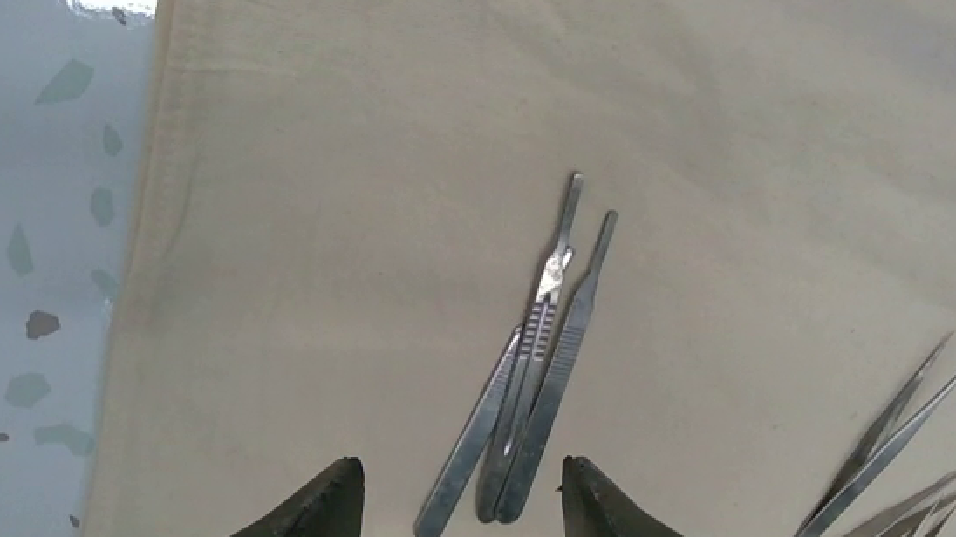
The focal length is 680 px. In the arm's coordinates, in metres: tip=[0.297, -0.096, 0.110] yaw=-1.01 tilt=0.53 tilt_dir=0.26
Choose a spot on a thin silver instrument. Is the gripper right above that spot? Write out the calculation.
Thin silver instrument: at (527, 459)
Going straight down, the gripper lands at: (427, 332)
Error right in the picture ≈ 0.038 m
Error up in the picture ≈ -0.053 m
Picture right, in the arm's axes = (cos(yaw), sin(yaw)) = (cos(-1.01), sin(-1.01)) = (0.532, -0.847)
Picture up, in the arm's axes = (-sin(yaw), cos(yaw)) = (0.847, 0.532)
Move = error right · picture right + error up · picture up = 0.038 · (0.532, -0.847) + (-0.053) · (0.847, 0.532) = (-0.025, -0.060) m
Goal = tip + move = (0.297, -0.096) + (-0.025, -0.060) = (0.272, -0.156) m
Distance to move = √((-0.025)² + (-0.060)²) = 0.065 m
Lined up (within 0.02 m)? 0.065 ≥ 0.02, so no
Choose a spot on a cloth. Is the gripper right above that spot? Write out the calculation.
Cloth: at (806, 112)
Going straight down, the gripper lands at: (427, 332)
Error right in the picture ≈ 0.131 m
Error up in the picture ≈ 0.073 m
Picture right, in the arm's axes = (cos(yaw), sin(yaw)) = (cos(-1.01), sin(-1.01)) = (0.532, -0.847)
Picture up, in the arm's axes = (-sin(yaw), cos(yaw)) = (0.847, 0.532)
Move = error right · picture right + error up · picture up = 0.131 · (0.532, -0.847) + 0.073 · (0.847, 0.532) = (0.132, -0.072) m
Goal = tip + move = (0.297, -0.096) + (0.132, -0.072) = (0.429, -0.168) m
Distance to move = √(0.132² + (-0.072)²) = 0.150 m
Lined up (within 0.02 m)? 0.150 ≥ 0.02, so no
